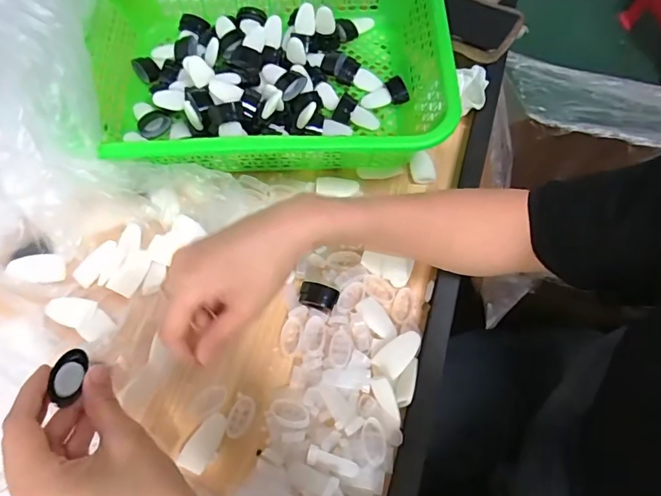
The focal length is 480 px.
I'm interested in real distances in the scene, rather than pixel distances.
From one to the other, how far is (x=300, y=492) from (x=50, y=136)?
33.8 cm

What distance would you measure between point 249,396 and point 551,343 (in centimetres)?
31.0

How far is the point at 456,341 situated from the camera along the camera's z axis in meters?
0.511

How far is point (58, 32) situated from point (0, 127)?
0.310 ft

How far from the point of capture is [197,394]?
39.1cm

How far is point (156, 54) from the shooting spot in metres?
0.542

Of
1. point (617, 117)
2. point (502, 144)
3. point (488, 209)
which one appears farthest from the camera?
point (617, 117)

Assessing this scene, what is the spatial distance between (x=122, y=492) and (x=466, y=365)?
1.134ft

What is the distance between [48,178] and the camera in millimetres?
375

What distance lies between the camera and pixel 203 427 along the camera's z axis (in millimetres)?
376

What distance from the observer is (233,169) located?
47.3cm

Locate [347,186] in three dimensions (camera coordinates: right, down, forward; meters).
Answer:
(0.017, -0.062, 0.474)

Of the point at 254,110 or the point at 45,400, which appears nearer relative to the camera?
the point at 45,400

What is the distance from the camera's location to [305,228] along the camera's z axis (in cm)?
31.9

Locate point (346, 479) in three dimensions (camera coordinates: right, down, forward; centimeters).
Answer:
(1.2, 17.4, 35.7)

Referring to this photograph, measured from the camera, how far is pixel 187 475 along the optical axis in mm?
360

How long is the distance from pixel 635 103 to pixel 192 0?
1.940 feet

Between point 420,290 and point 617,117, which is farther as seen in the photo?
point 617,117

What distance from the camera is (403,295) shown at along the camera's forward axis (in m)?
0.428

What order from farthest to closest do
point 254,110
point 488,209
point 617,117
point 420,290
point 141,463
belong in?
point 617,117, point 254,110, point 420,290, point 488,209, point 141,463

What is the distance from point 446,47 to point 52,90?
0.344 metres

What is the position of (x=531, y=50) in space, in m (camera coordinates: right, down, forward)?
(0.741, -0.726, 1.749)

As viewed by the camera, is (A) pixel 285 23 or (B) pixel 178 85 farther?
(A) pixel 285 23
